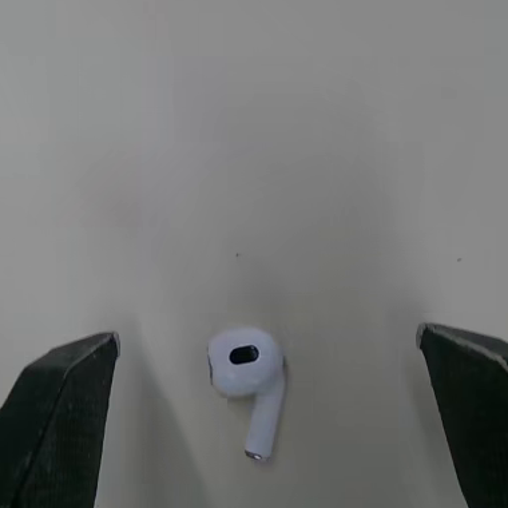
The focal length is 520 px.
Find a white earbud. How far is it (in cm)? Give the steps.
Location: (246, 358)
Opposite edges: (243, 327), (255, 459)
Span in the image = sqrt((255 - 243)^2 + (459 - 327)^2) = 133 px
True span: about 3.1 cm
Depth = focal length * true span / span in the image = 520 * 3.1 / 133 = 12.1 cm
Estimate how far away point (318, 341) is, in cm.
12.2
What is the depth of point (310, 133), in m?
0.123
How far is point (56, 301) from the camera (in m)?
0.118
